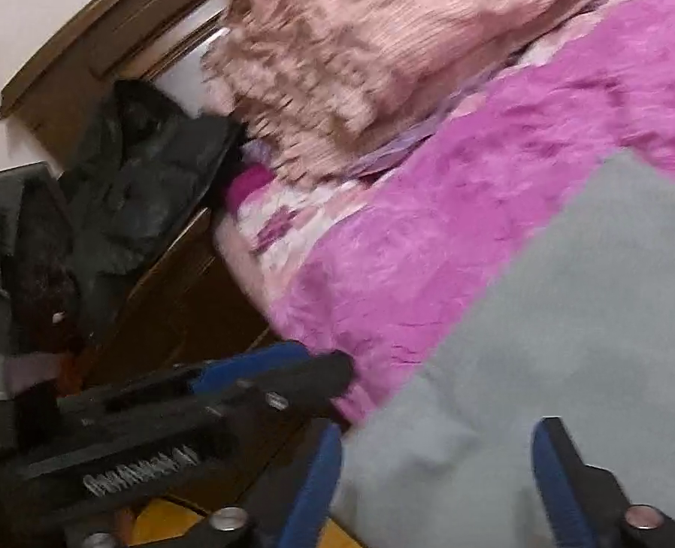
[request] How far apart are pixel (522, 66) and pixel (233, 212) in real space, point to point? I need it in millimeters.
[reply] 444 millimeters
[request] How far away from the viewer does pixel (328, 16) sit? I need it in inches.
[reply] 20.2 inches
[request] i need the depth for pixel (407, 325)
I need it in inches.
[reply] 10.6 inches
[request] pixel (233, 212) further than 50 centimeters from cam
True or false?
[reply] True
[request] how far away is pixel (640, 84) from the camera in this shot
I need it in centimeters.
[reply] 31.1 centimeters
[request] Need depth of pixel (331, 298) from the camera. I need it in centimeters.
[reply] 33.8 centimeters
